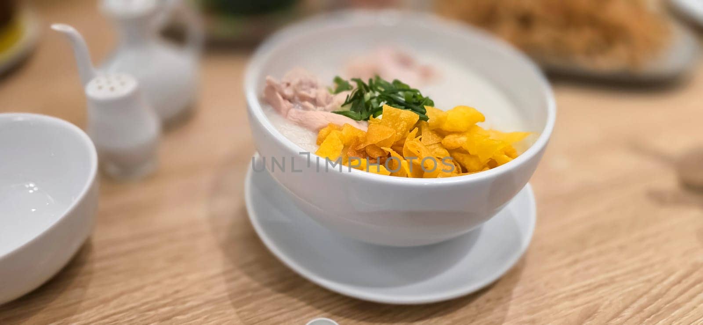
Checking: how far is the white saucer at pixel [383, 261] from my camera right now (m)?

Estimated at 0.355 m.

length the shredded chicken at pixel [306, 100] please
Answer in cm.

Around 5.8 cm long.

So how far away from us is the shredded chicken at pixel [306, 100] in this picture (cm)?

I'd say 35.9 cm.

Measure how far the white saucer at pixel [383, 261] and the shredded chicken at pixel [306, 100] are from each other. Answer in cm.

Somewhere around 9.3 cm.

